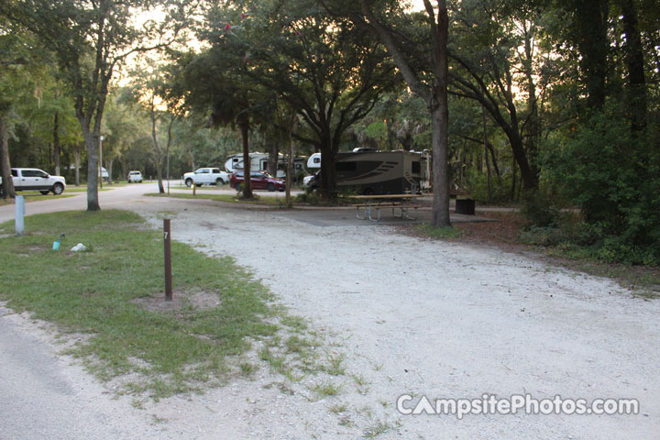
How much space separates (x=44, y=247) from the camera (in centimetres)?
918

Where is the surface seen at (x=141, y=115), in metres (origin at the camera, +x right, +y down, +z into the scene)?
(-18.50, -10.22, 44.59)

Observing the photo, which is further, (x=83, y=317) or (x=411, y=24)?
(x=411, y=24)

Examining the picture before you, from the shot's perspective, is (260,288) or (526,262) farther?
(526,262)

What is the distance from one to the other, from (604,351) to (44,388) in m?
4.75

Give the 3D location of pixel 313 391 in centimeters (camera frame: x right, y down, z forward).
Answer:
(-12, 129, 340)

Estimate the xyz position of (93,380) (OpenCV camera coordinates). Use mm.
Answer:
(-1823, 1238, 3494)

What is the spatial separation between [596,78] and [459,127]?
1325cm

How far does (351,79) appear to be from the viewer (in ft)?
66.9

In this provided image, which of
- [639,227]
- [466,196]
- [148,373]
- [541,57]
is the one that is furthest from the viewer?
[466,196]

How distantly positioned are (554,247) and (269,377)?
26.2 feet

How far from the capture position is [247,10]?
54.3 feet

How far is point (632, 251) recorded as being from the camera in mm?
8133

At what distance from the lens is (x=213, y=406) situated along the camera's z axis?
3154mm

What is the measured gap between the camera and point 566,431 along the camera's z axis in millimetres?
2930

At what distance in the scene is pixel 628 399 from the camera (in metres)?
3.35

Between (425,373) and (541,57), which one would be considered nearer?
(425,373)

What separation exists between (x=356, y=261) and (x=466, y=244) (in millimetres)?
3343

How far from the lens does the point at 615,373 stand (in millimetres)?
3750

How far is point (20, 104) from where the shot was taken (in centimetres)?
2930

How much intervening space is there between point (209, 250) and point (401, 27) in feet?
34.7

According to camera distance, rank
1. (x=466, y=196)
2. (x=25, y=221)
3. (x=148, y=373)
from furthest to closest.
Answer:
(x=466, y=196)
(x=25, y=221)
(x=148, y=373)

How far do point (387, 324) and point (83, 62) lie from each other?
15965mm
